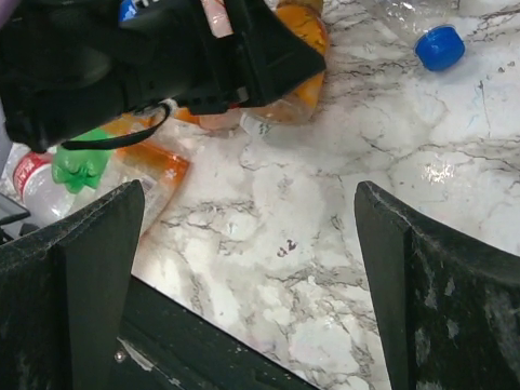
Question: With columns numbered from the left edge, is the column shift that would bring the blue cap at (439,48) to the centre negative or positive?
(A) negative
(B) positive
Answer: A

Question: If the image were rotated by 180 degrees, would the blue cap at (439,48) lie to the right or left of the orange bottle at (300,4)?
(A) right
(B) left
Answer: B

